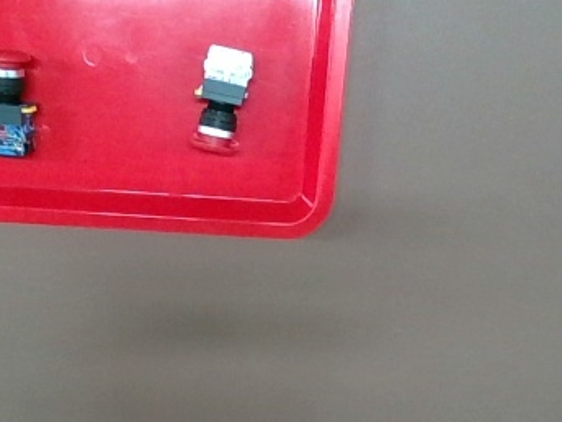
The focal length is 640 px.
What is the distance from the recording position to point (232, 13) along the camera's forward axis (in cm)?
50.7

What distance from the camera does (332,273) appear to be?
0.556m

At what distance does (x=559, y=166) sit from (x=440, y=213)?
0.346 feet

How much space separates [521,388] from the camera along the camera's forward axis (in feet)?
1.935

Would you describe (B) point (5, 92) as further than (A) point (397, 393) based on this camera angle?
No

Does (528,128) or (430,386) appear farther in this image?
(430,386)

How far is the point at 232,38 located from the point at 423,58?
0.152 m

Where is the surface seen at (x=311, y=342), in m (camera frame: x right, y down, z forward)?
(0.027, 0.120, 0.569)

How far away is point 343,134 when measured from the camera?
531 mm

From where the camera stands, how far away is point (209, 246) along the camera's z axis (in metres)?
0.545

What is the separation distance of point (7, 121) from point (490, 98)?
0.383 meters

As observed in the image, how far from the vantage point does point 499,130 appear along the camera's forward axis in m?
0.537

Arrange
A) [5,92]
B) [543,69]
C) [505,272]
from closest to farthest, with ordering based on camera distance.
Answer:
[5,92] → [543,69] → [505,272]

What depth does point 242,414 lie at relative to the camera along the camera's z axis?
580 millimetres

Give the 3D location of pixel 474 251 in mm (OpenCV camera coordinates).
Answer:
(169, 36, 558)

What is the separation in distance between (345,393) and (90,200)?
288mm

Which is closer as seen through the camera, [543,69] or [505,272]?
[543,69]

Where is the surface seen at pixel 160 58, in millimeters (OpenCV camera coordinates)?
(-95, -119, 511)

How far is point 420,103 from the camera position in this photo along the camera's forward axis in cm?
53.0

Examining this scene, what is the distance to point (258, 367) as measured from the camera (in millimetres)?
571

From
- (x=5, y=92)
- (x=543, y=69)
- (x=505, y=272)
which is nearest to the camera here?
(x=5, y=92)

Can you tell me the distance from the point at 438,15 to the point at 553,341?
1.004ft

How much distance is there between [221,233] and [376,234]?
13.5 cm
